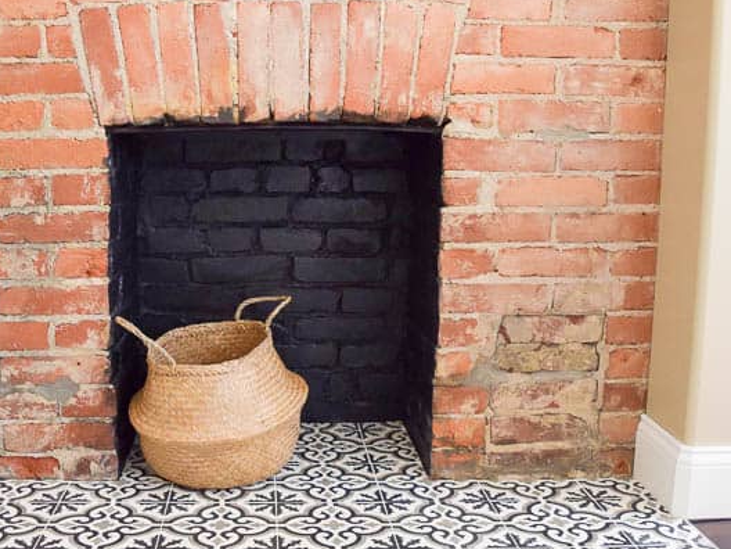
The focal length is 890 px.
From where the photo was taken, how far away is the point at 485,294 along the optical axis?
7.66ft

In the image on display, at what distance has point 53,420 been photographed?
229 centimetres

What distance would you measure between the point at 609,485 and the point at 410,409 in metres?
0.64

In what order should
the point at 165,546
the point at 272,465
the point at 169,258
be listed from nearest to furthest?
1. the point at 165,546
2. the point at 272,465
3. the point at 169,258

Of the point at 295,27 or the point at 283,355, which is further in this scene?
the point at 283,355

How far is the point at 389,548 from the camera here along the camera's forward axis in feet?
6.48

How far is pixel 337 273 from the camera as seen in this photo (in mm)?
2770

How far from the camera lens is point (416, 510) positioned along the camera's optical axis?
218 centimetres

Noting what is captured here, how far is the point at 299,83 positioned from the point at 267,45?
121 millimetres

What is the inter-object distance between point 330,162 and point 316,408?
0.77 metres

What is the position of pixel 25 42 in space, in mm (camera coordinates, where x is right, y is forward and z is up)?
(-836, 2157, 571)

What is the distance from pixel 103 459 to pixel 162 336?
0.39 meters

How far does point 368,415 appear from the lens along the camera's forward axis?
9.36ft

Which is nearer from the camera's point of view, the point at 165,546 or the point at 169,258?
the point at 165,546

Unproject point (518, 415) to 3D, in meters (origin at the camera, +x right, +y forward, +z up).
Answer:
(0.40, 2.39, -0.37)

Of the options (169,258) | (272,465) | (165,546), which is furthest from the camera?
(169,258)

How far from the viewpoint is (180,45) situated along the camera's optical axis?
2.16 metres

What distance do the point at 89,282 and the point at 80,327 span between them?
0.40 ft

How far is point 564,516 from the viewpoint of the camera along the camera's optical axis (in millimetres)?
2179

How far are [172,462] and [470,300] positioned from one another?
87 cm

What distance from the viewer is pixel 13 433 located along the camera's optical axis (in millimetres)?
2287

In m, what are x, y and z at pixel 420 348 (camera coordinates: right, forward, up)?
(0.15, 2.57, -0.21)

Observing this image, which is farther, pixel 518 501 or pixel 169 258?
pixel 169 258
